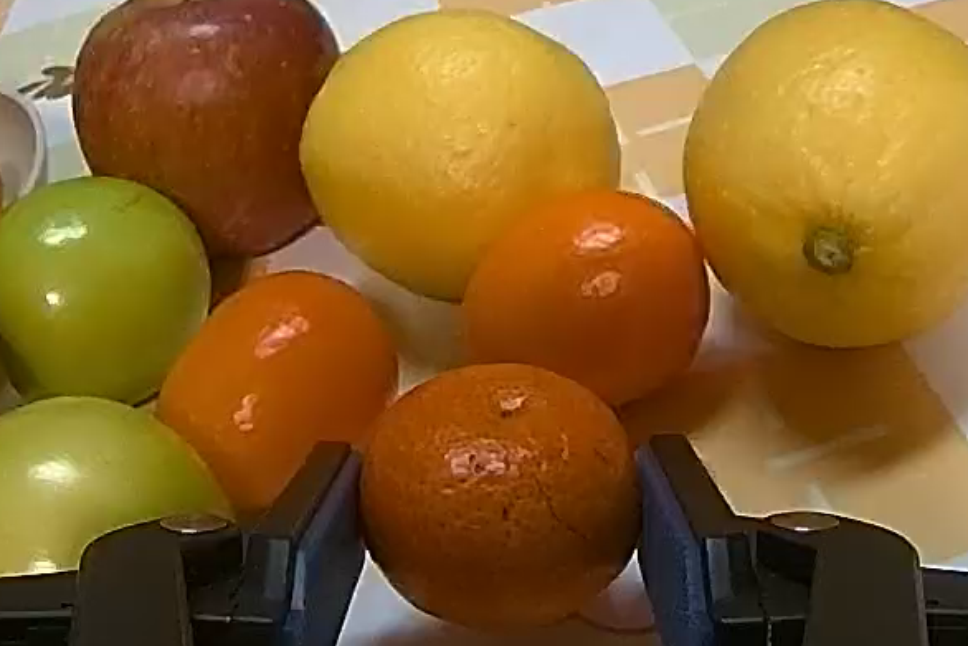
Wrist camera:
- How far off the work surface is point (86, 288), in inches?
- About 1.3 inches
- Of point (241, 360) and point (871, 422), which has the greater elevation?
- Point (241, 360)
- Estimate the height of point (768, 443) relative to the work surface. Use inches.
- About 0.0 inches
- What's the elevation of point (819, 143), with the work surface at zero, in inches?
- About 1.8 inches
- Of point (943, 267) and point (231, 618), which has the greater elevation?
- Point (231, 618)
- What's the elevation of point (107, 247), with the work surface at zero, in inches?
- About 1.4 inches
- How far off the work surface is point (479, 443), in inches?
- About 2.0 inches
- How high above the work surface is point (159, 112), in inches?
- About 1.7 inches
